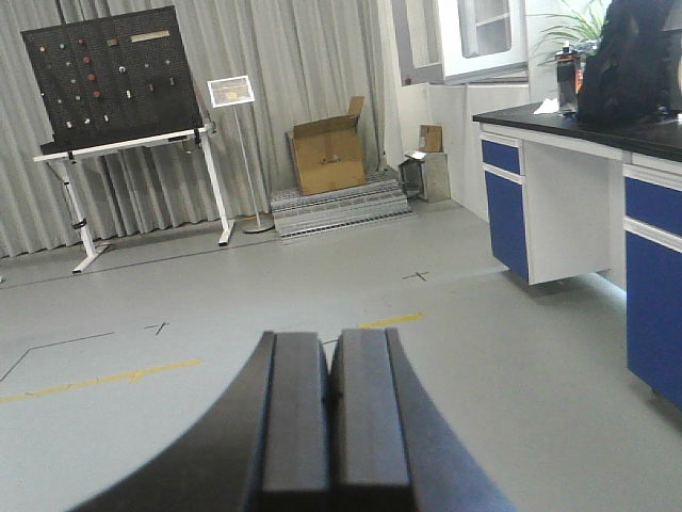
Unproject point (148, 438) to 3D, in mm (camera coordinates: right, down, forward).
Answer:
(-579, 664, 1694)

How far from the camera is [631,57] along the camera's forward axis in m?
1.378

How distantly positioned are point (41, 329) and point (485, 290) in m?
2.254

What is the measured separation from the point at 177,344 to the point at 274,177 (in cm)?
234.1

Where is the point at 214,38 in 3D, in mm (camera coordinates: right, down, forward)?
(-880, -1480, 4060)

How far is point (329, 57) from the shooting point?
4212 millimetres

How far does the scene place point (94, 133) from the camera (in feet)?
11.501

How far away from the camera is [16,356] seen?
248.0cm

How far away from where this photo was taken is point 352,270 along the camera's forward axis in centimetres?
285.0

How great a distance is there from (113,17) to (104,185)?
1.380 metres

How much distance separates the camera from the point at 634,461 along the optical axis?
129.9 centimetres

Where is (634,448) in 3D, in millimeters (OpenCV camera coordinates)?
(771, 549, 1338)

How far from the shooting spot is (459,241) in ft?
9.974

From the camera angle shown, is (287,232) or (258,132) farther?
(258,132)

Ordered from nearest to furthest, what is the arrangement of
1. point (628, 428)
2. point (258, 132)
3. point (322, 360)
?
point (322, 360)
point (628, 428)
point (258, 132)

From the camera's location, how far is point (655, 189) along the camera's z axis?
1.267 meters

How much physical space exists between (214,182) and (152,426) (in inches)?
91.39

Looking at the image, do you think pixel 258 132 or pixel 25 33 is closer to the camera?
pixel 25 33

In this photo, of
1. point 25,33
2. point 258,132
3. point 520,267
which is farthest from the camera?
point 258,132

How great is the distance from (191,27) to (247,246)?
1.771 meters

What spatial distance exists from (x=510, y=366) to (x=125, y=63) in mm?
2959

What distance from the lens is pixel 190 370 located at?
2078 mm

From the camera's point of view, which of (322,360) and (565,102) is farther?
(565,102)
